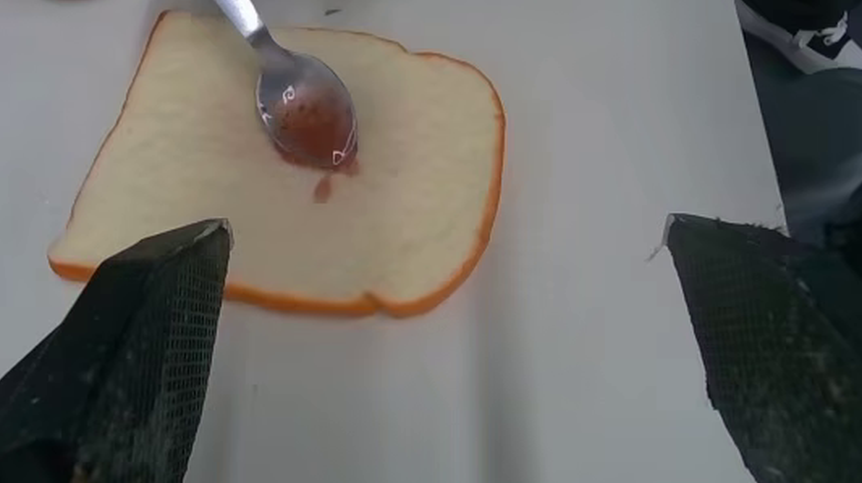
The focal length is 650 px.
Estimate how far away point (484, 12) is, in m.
0.260
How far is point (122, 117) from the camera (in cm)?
23.1
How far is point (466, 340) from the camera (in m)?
0.197
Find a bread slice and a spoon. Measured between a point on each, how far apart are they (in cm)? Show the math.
Bread slice: at (400, 233), depth: about 20.2 cm
Spoon: at (306, 109), depth: about 21.6 cm
Offset in the image plane: about 5.1 cm
Depth offset = 21.6 - 20.2 = 1.4 cm
Distance = sqrt(offset in the image plane^2 + depth offset^2) = sqrt(5.1^2 + 1.4^2) = 5.3 cm
